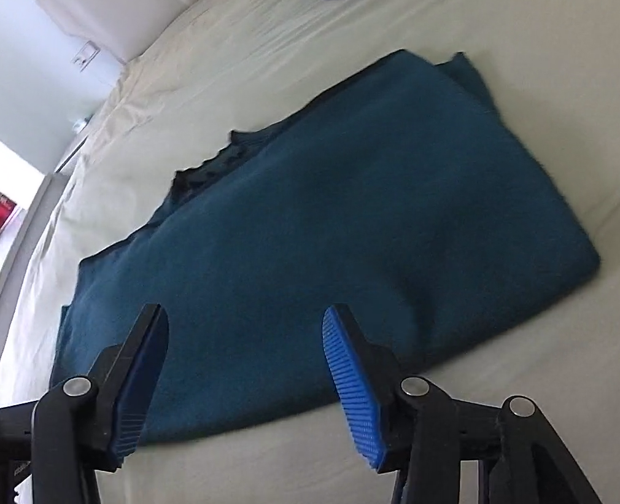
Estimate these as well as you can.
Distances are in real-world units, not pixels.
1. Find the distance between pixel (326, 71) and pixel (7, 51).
2.532 metres
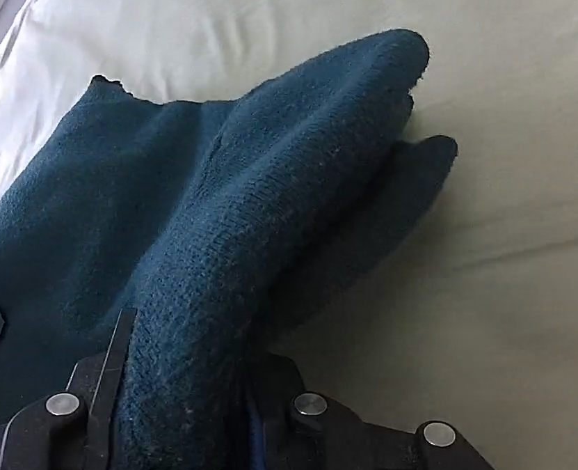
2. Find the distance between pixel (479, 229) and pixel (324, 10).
0.180 metres
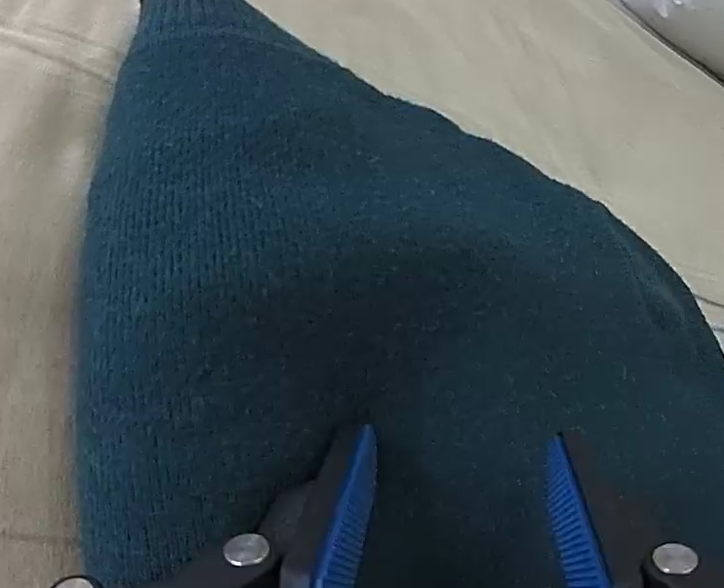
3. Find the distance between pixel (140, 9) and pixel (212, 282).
0.115 metres
